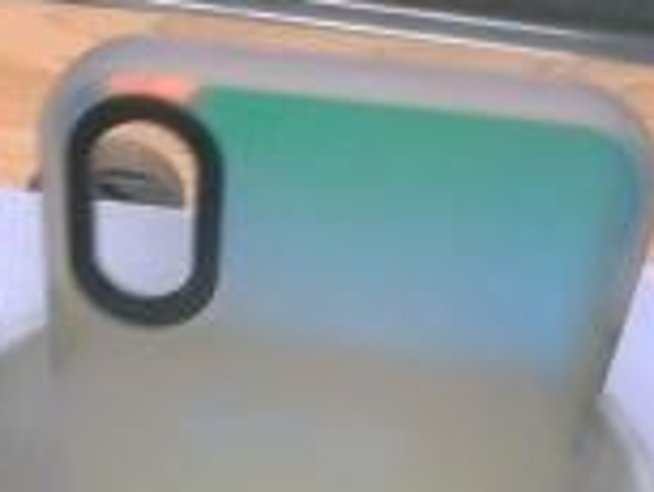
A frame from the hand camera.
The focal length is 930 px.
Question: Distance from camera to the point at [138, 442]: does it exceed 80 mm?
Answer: yes

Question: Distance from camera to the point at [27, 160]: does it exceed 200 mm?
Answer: yes

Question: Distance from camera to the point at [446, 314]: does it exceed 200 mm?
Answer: no

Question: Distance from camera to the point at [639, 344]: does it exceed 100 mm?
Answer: yes

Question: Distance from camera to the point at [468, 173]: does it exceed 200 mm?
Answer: no

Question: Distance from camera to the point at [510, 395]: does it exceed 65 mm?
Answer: yes

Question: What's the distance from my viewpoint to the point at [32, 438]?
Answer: roughly 141 mm

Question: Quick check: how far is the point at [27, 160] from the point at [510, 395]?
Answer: roughly 207 mm

